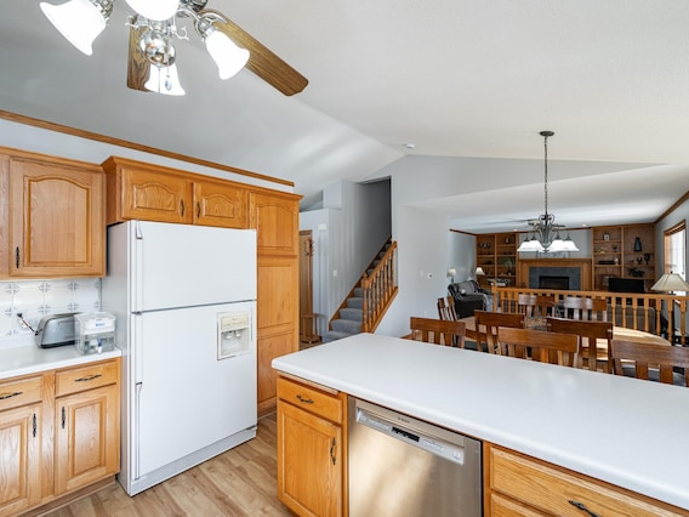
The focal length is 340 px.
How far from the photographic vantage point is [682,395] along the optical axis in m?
1.36

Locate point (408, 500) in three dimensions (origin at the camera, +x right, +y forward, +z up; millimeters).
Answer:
(256, 1350, -971)

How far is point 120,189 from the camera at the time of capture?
226 cm

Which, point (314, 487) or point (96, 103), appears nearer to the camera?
point (314, 487)

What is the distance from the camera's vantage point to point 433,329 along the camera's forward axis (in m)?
2.36

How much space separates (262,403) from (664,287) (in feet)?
16.6

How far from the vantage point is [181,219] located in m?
2.54

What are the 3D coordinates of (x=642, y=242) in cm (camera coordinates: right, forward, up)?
(779, 873, 43)

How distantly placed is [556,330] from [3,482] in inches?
146

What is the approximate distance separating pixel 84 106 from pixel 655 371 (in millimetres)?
5006

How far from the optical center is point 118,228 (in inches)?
92.2

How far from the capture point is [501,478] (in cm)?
110

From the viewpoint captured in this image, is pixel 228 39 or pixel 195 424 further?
pixel 195 424

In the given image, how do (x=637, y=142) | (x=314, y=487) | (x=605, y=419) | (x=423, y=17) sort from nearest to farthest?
(x=605, y=419) < (x=423, y=17) < (x=314, y=487) < (x=637, y=142)

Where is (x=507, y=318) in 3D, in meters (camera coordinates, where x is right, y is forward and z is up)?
(1.34, 2.76, -0.49)

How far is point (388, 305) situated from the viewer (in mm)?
5719

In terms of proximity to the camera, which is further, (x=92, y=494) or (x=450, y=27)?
(x=92, y=494)

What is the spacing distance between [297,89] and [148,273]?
5.01 ft

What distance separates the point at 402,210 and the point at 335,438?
4.90 metres

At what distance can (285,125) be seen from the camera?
13.3 feet

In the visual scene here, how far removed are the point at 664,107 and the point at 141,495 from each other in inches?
155

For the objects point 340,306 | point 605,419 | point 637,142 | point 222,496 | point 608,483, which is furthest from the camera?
point 340,306

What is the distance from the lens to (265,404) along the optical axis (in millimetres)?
3143
